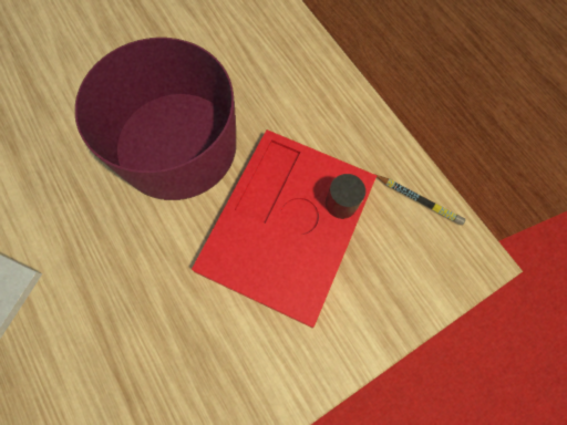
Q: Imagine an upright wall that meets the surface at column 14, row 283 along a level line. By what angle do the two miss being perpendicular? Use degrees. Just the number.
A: 0
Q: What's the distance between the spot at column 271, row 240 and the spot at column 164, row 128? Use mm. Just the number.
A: 201
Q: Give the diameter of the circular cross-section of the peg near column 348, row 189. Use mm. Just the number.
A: 37
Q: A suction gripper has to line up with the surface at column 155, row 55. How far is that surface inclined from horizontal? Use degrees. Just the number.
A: 87
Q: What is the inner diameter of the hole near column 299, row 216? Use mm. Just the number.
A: 43
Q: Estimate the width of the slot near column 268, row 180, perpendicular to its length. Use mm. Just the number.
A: 38
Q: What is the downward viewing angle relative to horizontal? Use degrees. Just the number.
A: 72
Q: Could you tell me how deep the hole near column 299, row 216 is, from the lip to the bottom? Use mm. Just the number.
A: 5
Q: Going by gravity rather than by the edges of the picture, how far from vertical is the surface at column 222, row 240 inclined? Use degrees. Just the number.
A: 90
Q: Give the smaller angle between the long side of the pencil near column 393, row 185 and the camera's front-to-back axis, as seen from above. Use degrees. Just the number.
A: 63
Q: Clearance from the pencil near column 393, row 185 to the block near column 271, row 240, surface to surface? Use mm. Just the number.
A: 6
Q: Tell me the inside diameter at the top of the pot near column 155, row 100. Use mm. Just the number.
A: 155
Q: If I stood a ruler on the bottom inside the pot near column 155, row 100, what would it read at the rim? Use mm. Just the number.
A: 91
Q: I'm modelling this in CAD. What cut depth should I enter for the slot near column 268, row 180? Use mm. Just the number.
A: 6
